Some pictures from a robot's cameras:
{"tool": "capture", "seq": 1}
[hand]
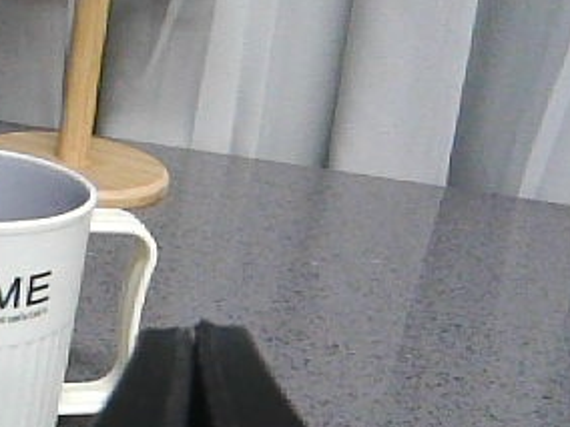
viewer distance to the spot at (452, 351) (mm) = 515
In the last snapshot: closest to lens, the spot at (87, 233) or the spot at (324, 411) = spot at (87, 233)
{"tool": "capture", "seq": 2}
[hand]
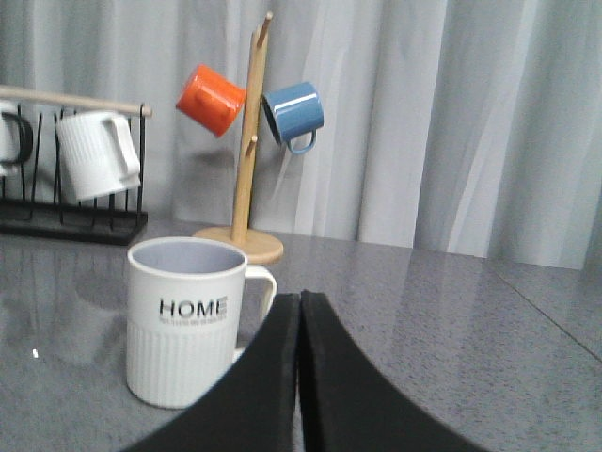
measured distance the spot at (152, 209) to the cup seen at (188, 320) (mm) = 525
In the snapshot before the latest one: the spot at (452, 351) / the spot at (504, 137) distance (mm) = 333
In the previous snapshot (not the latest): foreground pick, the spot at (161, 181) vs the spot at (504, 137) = spot at (161, 181)
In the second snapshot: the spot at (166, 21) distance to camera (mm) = 714
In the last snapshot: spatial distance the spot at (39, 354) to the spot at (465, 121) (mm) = 659
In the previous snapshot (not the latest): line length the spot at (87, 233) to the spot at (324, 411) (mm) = 157
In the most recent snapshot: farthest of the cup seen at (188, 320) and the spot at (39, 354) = spot at (39, 354)
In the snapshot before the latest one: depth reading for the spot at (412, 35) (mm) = 769
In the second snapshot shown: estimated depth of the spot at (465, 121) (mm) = 747
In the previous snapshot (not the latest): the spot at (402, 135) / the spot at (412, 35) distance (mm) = 80
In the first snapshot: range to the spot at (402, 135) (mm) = 796
